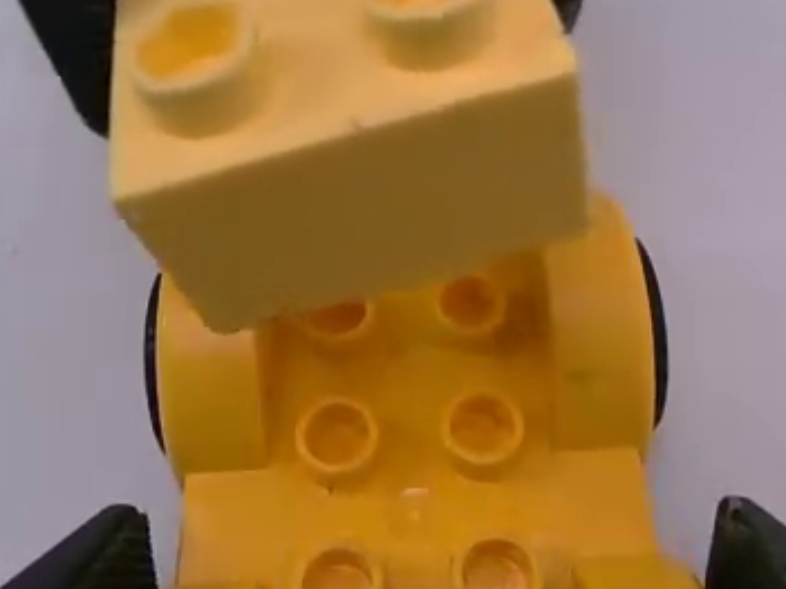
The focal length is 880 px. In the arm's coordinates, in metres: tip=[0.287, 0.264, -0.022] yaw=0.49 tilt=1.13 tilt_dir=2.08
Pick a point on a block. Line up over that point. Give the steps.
Block: pixel (345, 75)
Spot straight below the gripper: (427, 551)
Offset right in the picture ≈ -0.003 m
Offset up in the picture ≈ 0.015 m
Picture right, in the arm's axes = (cos(yaw), sin(yaw)) = (cos(0.49), sin(0.49)) = (0.882, 0.471)
Picture up, in the arm's axes = (-sin(yaw), cos(yaw)) = (-0.471, 0.882)
Move = offset right · picture right + offset up · picture up = -0.003 · (0.882, 0.471) + 0.015 · (-0.471, 0.882) = (-0.010, 0.012) m
Goal = tip + move = (0.287, 0.264) + (-0.010, 0.012) = (0.277, 0.276) m
Length of the move = √((-0.010)² + 0.012²) = 0.016 m
Lined up to begin with (within 0.02 m)? 0.016 < 0.02, so yes
